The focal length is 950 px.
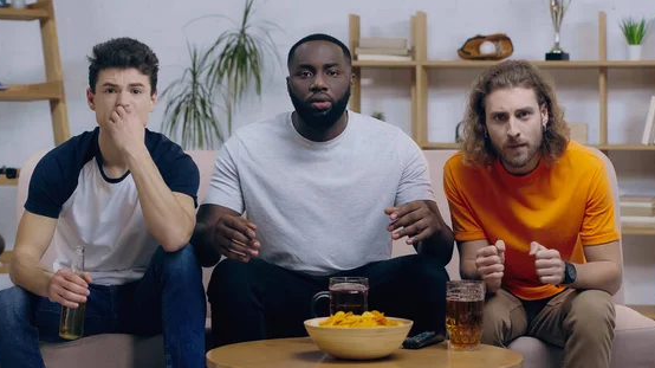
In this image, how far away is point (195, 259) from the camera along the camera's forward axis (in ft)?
7.36

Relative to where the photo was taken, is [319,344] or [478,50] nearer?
[319,344]

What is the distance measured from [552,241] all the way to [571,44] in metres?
2.46

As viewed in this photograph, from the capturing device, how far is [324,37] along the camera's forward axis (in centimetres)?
262

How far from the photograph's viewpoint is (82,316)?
212 centimetres

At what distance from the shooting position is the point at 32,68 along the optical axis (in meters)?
4.76

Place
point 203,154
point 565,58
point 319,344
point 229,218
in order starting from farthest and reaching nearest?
point 565,58
point 203,154
point 229,218
point 319,344

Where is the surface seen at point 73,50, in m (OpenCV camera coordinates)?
(-1.28, -0.67, 4.75)

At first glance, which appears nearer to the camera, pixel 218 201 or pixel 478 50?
pixel 218 201

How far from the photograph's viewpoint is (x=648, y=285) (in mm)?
4608

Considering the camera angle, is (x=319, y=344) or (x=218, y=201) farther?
(x=218, y=201)

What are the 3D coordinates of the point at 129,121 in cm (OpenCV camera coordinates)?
(-50, -16, 238)

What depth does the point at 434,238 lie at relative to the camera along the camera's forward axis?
7.87 ft

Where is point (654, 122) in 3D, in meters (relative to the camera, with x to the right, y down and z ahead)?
(1.51, -0.28, 4.39)

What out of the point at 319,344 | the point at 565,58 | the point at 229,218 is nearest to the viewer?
the point at 319,344

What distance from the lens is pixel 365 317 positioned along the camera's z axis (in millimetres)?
1882

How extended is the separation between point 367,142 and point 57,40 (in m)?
2.28

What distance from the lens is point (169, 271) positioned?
85.9 inches

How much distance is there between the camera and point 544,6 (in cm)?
467

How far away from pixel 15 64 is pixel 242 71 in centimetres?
117

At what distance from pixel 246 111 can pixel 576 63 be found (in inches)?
63.5

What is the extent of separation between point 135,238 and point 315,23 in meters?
2.55

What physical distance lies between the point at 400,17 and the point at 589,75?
974mm
